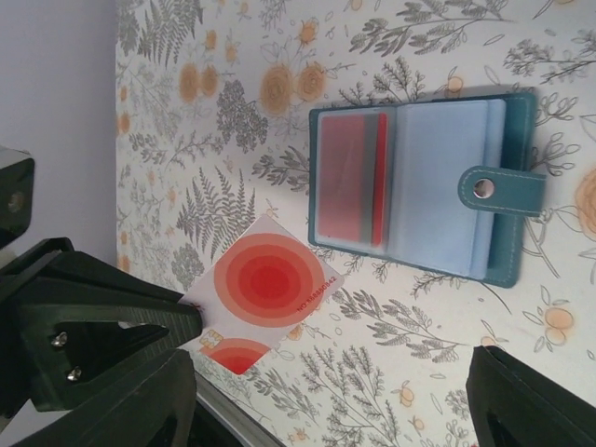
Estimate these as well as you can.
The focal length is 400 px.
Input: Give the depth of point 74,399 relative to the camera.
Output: It's 20.3 cm away.
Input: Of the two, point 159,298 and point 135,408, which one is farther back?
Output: The farther one is point 159,298.
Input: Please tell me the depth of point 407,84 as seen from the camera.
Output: Around 25.0 cm.
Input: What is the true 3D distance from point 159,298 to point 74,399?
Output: That's roughly 6.3 cm.
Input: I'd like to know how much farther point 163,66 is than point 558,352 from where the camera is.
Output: Around 28.0 cm deeper.
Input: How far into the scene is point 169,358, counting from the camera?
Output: It's roughly 8.7 cm from the lens.
